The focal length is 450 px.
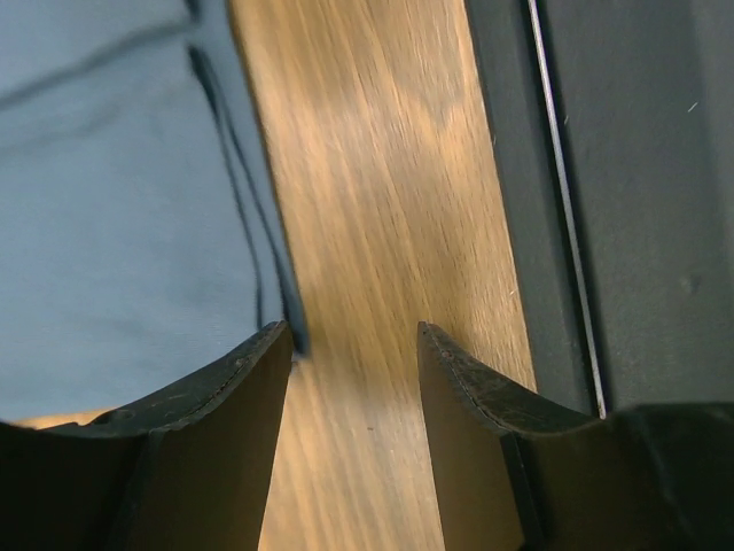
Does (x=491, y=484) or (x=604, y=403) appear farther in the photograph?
(x=604, y=403)

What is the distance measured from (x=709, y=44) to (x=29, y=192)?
24.5 cm

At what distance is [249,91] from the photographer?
15.9cm

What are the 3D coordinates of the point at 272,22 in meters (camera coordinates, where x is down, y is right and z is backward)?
(-0.090, -0.034, -0.154)

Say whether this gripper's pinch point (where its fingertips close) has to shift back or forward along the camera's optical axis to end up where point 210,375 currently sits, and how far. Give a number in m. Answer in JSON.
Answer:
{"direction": "back", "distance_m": 0.053}

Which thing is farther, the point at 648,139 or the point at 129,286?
the point at 129,286

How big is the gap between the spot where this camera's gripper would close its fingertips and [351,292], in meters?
0.018

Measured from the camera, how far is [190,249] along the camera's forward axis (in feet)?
0.554

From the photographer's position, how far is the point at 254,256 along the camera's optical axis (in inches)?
6.45

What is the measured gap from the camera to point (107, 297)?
0.180 m

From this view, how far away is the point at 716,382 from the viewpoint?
14.3 centimetres

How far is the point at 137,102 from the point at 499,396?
163 millimetres

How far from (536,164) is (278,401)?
0.109 meters

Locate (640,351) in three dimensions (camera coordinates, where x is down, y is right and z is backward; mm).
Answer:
(23, 89, -146)

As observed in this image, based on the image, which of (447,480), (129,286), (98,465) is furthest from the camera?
(129,286)

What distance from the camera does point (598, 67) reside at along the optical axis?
13.7cm

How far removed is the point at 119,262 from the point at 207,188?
1.94 inches

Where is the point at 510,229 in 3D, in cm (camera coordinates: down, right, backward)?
(-1.8, 4.7, -14.9)

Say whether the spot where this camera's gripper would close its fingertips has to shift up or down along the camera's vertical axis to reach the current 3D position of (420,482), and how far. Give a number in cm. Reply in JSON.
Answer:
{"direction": "down", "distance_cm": 5.9}

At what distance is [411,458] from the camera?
16.7 cm

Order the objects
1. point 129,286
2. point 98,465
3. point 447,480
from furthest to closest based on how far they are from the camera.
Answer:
point 129,286
point 447,480
point 98,465

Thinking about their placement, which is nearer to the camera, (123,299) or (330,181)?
(330,181)

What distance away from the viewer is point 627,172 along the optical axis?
139 mm

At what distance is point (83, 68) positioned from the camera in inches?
6.63

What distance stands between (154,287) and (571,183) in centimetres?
15.7

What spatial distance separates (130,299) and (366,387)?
0.101 metres

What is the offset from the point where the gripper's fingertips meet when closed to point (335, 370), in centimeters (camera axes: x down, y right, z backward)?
(1.7, -0.7, -1.8)
